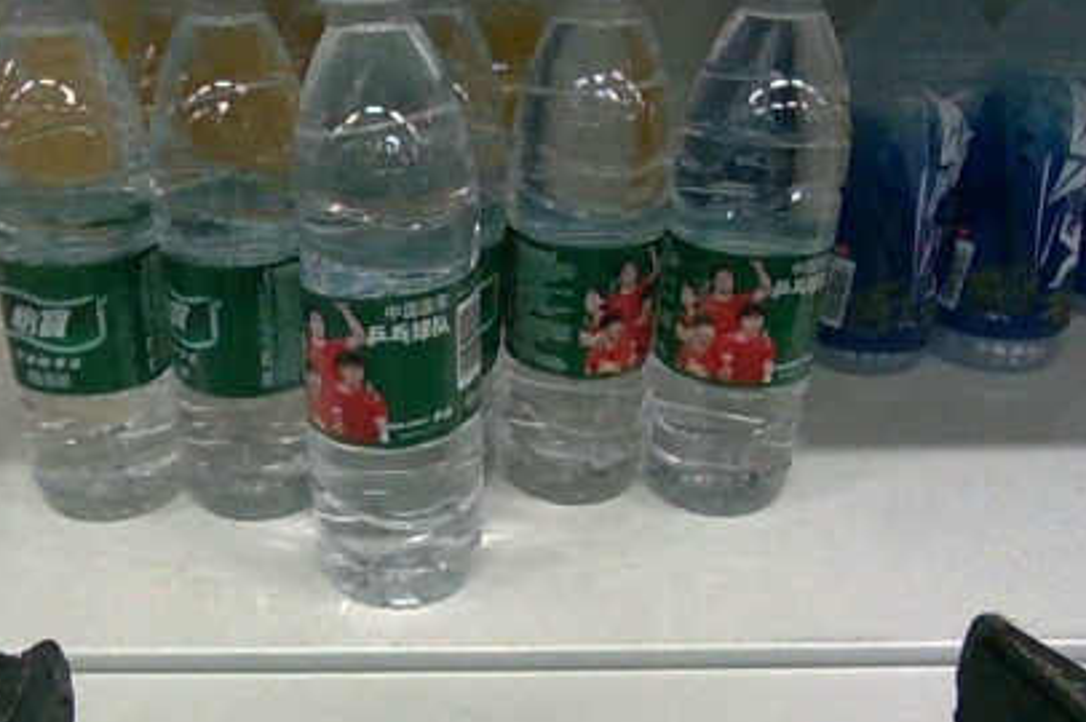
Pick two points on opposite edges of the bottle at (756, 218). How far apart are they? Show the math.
True size ≈ 5.8 cm
Opposite edges: (672, 205), (833, 230)
Size in pixels = √((833 - 672)² + (230 - 205)²) = 163 px
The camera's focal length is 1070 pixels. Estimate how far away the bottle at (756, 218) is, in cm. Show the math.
Distance = focal length · true size / size in pixels = 1070 · 5.8 / 163 = 38.1 cm
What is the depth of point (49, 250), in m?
0.384
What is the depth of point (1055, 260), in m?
0.528
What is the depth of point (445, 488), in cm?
37.1
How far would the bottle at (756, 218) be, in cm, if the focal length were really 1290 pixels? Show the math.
Distance = focal length · true size / size in pixels = 1290 · 5.8 / 163 = 45.9 cm
